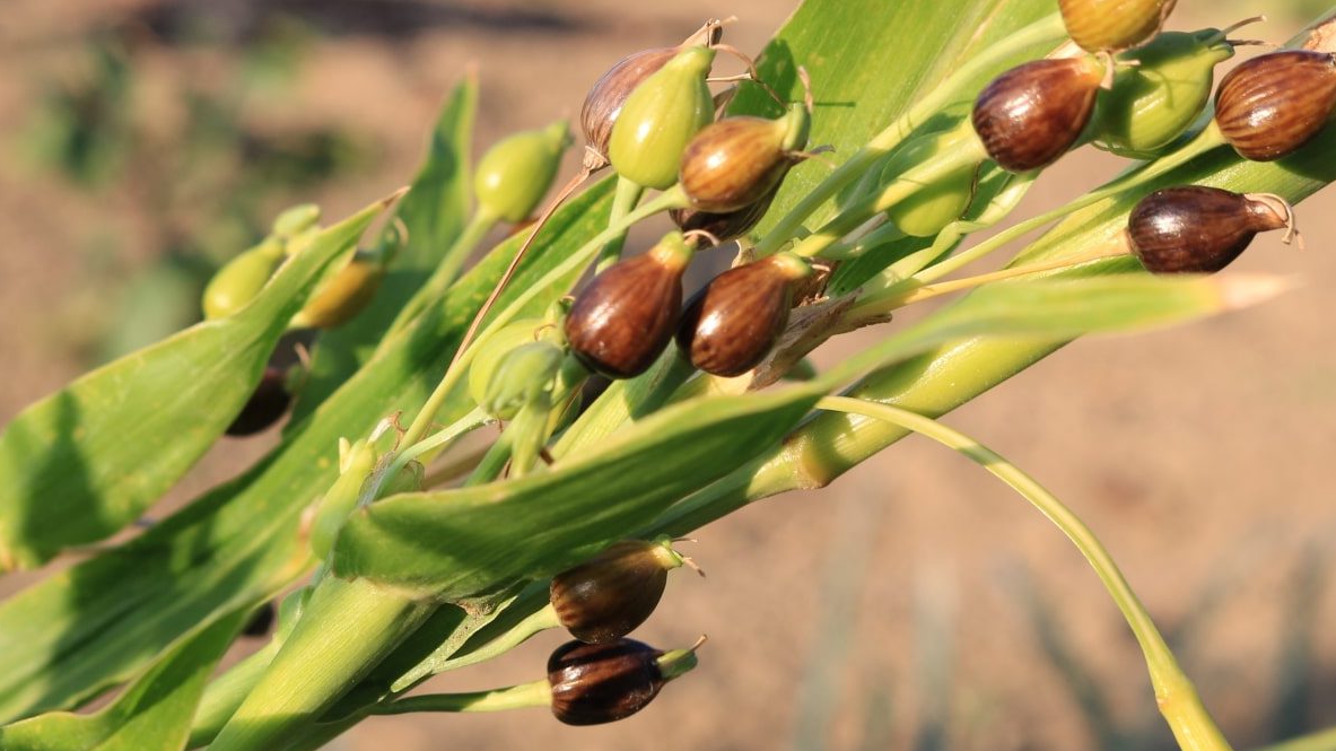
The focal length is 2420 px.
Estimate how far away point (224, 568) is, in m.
0.211
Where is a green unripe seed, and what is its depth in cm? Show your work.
Pixel: (663, 121)
Opposite edges: (629, 178), (703, 47)
Size in the image = √((703 - 629)² + (178 - 47)²) = 150 px
Real size ≈ 1.0 cm
Distance = focal length × real size / size in the image = 2420 × 1.0 / 150 = 16.1 cm
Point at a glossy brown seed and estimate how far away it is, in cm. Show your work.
Pixel: (1201, 227)
Opposite edges: (1127, 237), (1290, 212)
Size in the image = √((1290 - 1127)² + (237 - 212)²) = 165 px
Real size ≈ 1.1 cm
Distance = focal length × real size / size in the image = 2420 × 1.1 / 165 = 16.1 cm
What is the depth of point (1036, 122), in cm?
15.3
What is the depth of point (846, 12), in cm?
18.9
